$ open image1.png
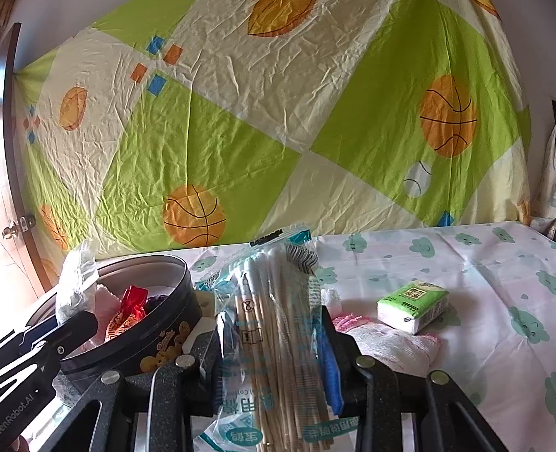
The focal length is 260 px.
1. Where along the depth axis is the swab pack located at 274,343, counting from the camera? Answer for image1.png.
approx. 9.0 centimetres
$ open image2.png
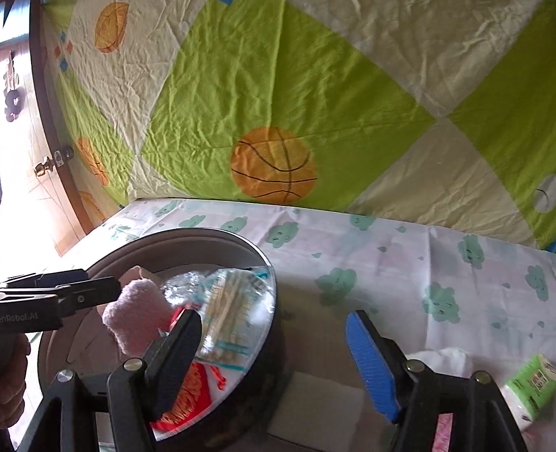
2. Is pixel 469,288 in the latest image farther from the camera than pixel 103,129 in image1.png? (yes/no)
no
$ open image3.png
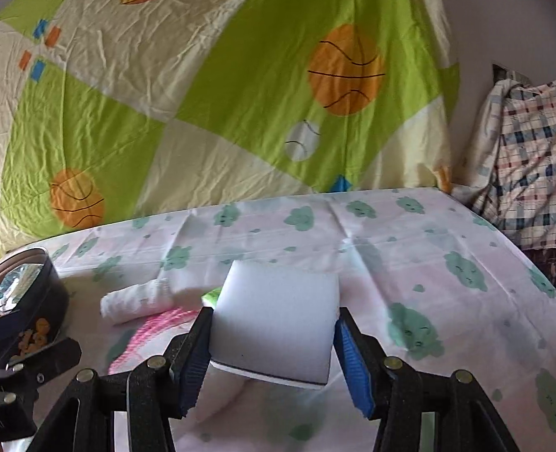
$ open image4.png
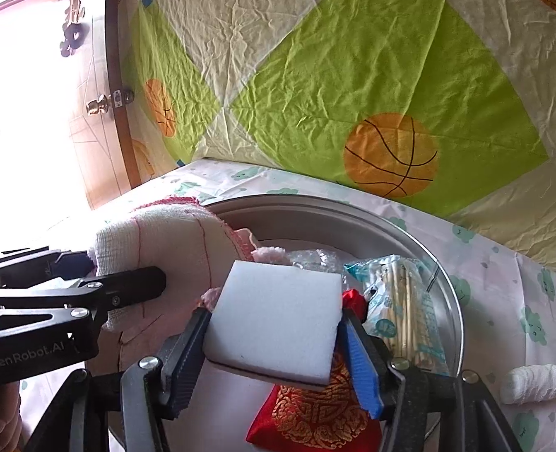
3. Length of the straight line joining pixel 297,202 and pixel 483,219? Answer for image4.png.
approx. 30.5 centimetres
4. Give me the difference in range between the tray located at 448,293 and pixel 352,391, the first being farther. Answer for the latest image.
approx. 3.8 centimetres
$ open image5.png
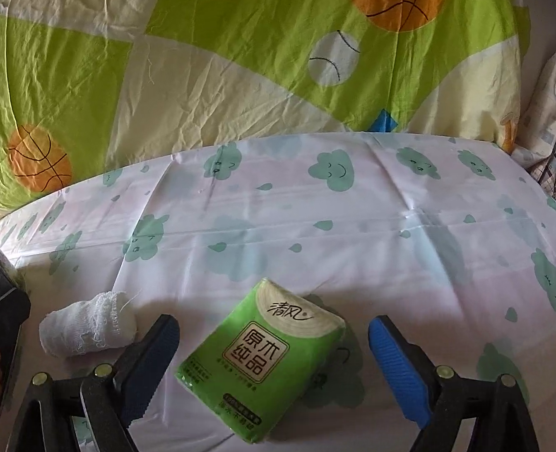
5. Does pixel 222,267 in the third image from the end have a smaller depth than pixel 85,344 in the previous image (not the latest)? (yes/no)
no
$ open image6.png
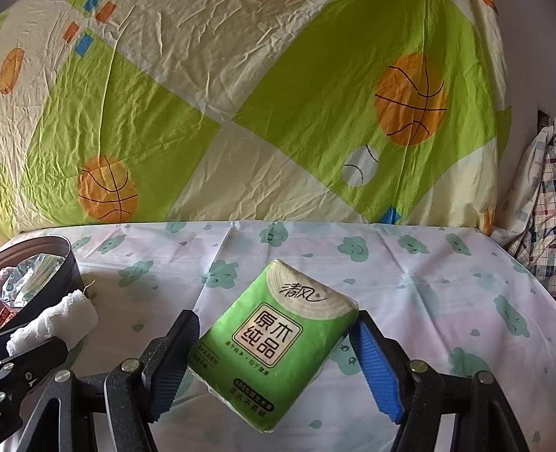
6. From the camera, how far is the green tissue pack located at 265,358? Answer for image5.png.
approx. 9.3 centimetres
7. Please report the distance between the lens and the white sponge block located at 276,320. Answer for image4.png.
approx. 10.4 centimetres
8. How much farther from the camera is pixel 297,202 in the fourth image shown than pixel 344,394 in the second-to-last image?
17.3 centimetres
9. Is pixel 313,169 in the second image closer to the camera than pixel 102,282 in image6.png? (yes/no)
no
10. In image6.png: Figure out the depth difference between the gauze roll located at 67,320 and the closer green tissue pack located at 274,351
approx. 2.5 centimetres
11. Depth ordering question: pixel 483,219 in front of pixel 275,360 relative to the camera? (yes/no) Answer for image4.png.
no
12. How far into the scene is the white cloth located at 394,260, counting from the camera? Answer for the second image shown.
approx. 30.1 centimetres
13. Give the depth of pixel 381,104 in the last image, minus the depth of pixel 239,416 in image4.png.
20.9 centimetres
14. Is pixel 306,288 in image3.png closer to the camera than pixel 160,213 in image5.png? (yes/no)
yes
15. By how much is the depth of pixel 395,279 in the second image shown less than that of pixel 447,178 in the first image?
14.1 centimetres
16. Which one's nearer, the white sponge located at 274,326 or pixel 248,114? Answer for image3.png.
the white sponge located at 274,326
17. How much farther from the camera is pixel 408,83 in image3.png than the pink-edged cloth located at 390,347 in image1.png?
17.9 centimetres
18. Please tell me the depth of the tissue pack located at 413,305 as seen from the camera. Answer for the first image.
approx. 20.6 centimetres
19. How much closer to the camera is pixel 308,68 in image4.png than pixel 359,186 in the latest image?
7.0 centimetres
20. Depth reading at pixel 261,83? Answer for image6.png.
approx. 32.9 centimetres
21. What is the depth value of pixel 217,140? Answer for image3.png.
approx. 40.6 centimetres
